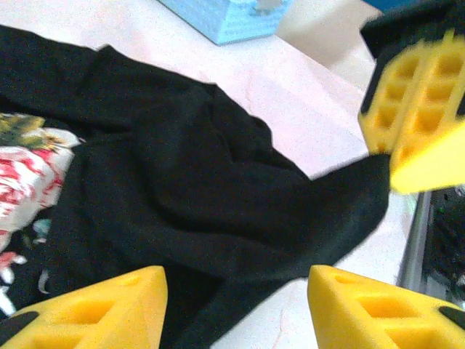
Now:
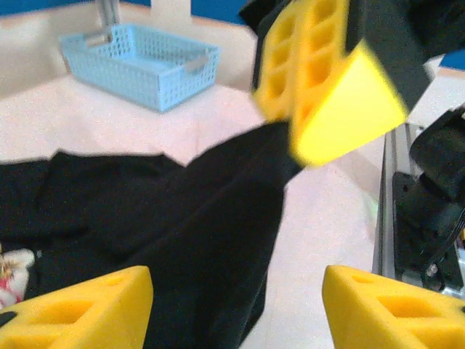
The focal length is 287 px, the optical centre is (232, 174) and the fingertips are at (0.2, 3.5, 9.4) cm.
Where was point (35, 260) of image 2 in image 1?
[78, 143]
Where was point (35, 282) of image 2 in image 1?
[79, 169]
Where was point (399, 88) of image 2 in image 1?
out of view
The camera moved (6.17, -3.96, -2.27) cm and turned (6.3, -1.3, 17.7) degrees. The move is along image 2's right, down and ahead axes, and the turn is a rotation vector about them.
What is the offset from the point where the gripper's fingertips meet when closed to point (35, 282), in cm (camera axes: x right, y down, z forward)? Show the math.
In image 1: (79, 169)
Lens distortion: small
Corrected for the turn = (79, 169) rotated by (-6.3, 1.3, -17.7) degrees = (96, 246)
Shift in x = 96 - 35 = 61 px
Pixels from centre = 96 - 232 = -136 px
Depth = (focal length × move right - pixels from centre × move ahead) / shift = (287 × 6.17 - (-136) × (-2.27)) / 61 = (1770.79 - 308.72) / 61 = 1462.07 / 61 = 24.0 cm
Right of the camera ≈ -16.8 cm
Down from the camera ≈ 9.2 cm
Offset = (right, down, depth) - fingertips = (-16.8, 9.2, 24.0) - (0.2, 3.5, 9.4) = (-17.0, 5.7, 14.6) cm
Between the fingers? no
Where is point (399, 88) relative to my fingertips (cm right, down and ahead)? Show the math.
In image 1: out of view, so can't triangulate
Estimated depth ≈ 9.7 cm
Right of the camera = (x - centre x) × depth / focal length = (399 - 232) × 9.7 / 287 = 5.6 cm
Down from the camera = (y - centre y) × depth / focal length = (88 - 174) × 9.7 / 287 = -2.9 cm
Offset = (right, down, depth) - fingertips = (5.6, -2.9, 9.7) - (0.2, 3.5, 9.4) = (5.4, -6.4, 0.3) cm
Between the fingers? no
